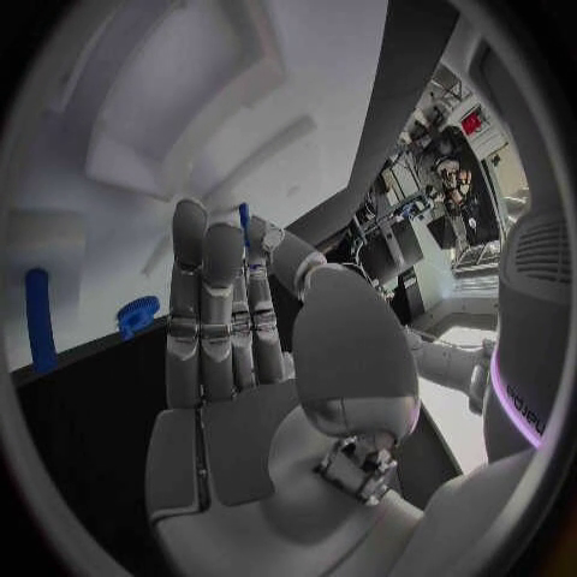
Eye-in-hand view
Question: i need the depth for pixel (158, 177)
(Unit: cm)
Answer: 6.4 cm

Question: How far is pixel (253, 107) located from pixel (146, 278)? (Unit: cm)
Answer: 16.4 cm

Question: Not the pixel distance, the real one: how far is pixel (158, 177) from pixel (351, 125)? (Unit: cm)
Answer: 14.7 cm

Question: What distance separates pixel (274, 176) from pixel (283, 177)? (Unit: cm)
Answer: 1.1 cm

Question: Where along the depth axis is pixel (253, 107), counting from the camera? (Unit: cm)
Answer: 6.2 cm

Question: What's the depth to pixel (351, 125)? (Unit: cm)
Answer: 10.5 cm

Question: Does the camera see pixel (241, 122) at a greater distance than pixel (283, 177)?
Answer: no

